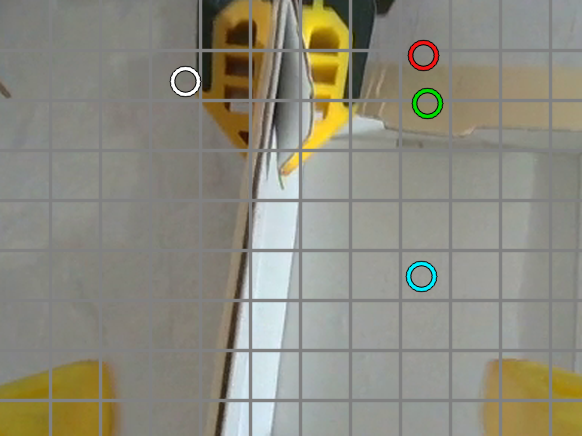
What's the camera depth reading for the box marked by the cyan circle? 31.2 cm
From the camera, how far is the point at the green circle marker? 25.3 cm
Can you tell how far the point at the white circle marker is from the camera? 39.4 cm
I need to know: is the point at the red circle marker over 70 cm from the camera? no
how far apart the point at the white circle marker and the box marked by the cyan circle 20.5 cm
